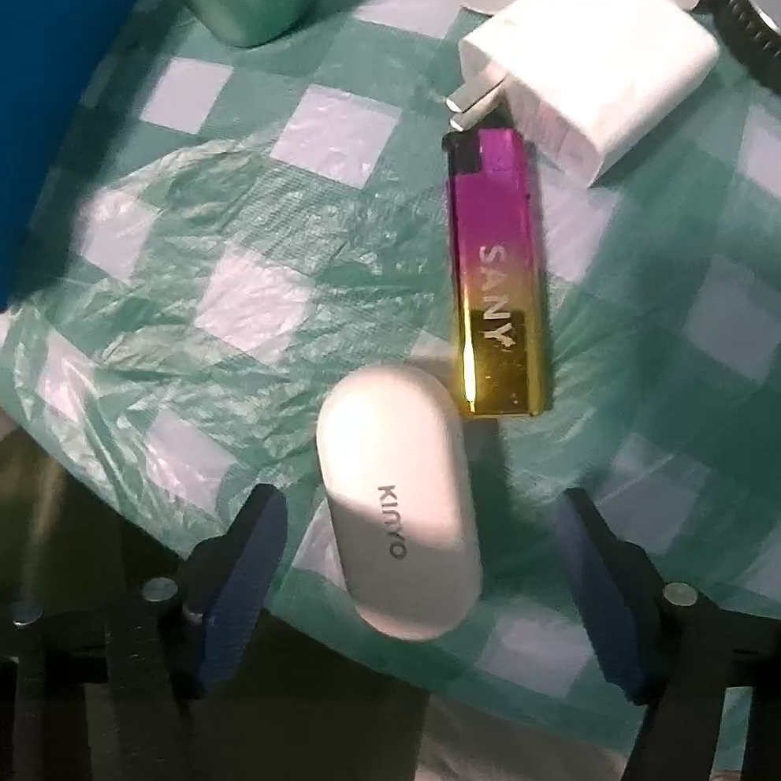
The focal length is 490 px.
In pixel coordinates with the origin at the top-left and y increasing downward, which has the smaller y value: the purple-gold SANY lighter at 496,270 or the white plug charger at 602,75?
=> The white plug charger
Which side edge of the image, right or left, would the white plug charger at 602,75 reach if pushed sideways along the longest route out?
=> Left
